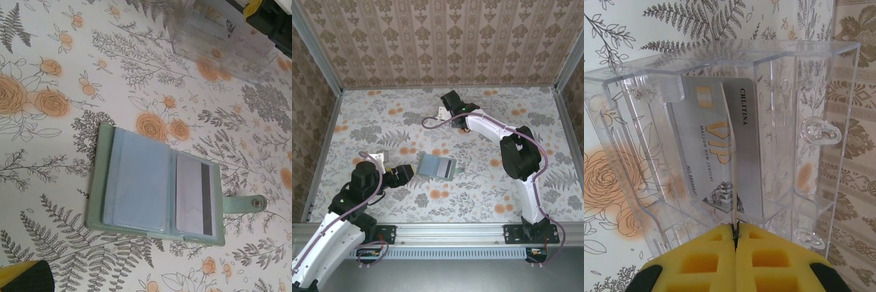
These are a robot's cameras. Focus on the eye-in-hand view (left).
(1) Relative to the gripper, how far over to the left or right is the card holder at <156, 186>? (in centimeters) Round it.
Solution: 3 cm left
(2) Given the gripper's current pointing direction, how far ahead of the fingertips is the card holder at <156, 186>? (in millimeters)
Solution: 172 mm
